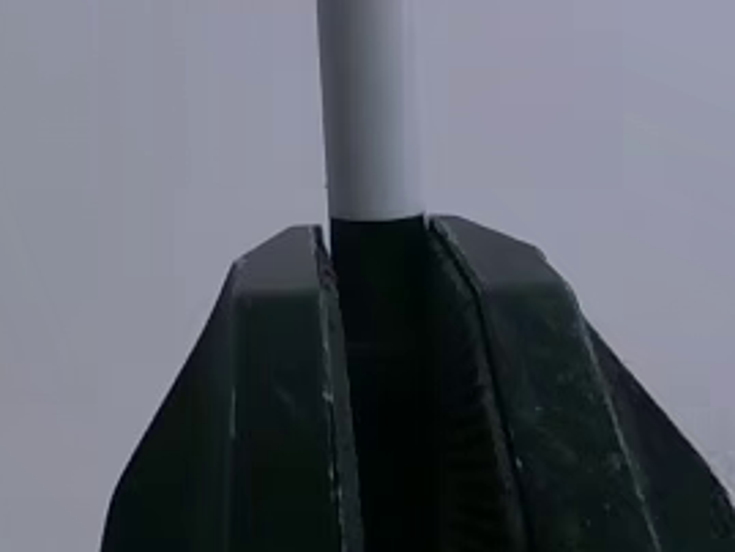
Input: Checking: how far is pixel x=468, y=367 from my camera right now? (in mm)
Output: approximately 78 mm
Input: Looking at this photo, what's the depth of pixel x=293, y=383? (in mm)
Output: approximately 70 mm
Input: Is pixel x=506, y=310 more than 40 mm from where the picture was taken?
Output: yes
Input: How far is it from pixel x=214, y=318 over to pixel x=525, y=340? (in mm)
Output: approximately 22 mm
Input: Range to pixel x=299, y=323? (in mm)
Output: approximately 75 mm
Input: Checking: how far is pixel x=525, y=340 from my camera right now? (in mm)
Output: approximately 76 mm
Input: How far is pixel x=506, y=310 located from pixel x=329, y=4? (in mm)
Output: approximately 32 mm
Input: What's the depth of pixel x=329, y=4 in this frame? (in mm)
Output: approximately 92 mm
